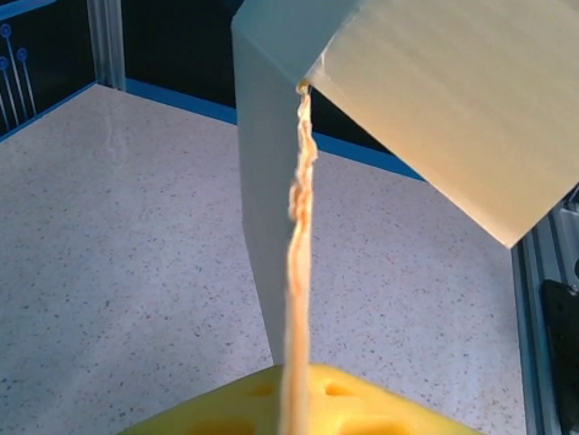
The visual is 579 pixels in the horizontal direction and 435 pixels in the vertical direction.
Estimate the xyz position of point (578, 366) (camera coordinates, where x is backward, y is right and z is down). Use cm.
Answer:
(-48.1, 29.6, 15.3)

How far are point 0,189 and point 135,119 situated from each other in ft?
0.766

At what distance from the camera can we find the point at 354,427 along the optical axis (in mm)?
70

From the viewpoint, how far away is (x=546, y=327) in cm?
53.1

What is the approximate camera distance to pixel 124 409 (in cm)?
39.8

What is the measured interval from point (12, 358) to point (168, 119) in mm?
448

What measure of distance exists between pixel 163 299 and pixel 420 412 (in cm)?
45.0

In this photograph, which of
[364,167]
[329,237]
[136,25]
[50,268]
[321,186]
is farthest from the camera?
[136,25]

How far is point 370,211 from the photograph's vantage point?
65.7 cm

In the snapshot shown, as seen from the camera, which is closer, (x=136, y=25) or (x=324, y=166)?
(x=324, y=166)

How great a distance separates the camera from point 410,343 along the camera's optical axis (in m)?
0.494

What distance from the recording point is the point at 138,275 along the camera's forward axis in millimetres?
511

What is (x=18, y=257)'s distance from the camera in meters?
0.504

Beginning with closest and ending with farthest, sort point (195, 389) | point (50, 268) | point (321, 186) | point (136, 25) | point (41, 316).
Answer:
point (195, 389), point (41, 316), point (50, 268), point (321, 186), point (136, 25)

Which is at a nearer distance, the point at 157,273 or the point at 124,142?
the point at 157,273

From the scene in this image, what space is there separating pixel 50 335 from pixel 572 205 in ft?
2.411

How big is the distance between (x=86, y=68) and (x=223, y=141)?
293mm

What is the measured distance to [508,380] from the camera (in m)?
0.476

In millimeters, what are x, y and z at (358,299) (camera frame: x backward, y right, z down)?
(-531, 76, 91)

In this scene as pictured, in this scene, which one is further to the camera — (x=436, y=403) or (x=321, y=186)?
(x=321, y=186)

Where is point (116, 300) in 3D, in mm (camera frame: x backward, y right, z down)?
(-482, -174, 84)

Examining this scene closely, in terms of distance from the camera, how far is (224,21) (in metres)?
0.753

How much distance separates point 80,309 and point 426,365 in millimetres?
347
